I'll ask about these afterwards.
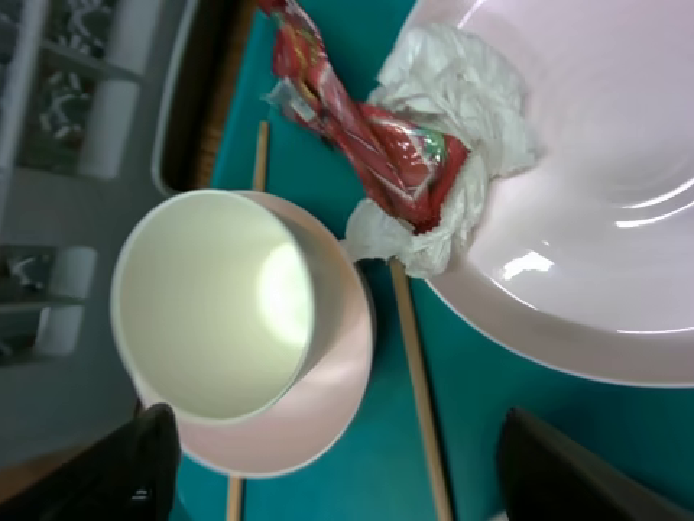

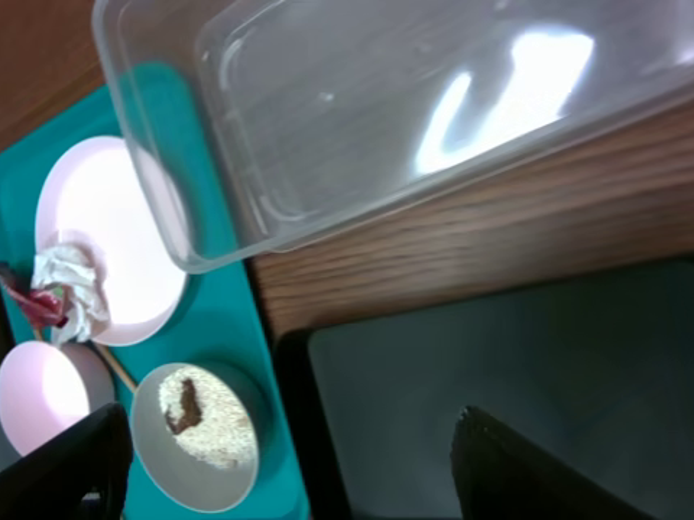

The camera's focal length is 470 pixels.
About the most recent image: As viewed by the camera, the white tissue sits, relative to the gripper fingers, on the left.
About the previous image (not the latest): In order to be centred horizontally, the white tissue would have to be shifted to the left.
